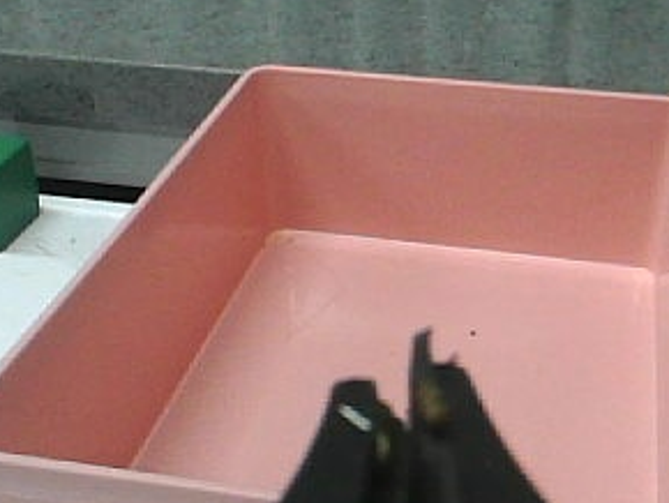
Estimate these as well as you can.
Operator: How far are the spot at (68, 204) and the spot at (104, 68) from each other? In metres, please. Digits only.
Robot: 0.10
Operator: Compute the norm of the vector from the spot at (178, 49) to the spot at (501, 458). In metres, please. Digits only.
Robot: 0.59
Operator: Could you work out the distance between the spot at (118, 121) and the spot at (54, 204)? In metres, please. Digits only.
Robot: 0.07
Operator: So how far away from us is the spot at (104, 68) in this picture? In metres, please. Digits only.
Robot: 0.65
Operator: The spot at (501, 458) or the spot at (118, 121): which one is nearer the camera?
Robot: spot at (501, 458)
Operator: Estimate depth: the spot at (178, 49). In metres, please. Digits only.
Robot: 0.66
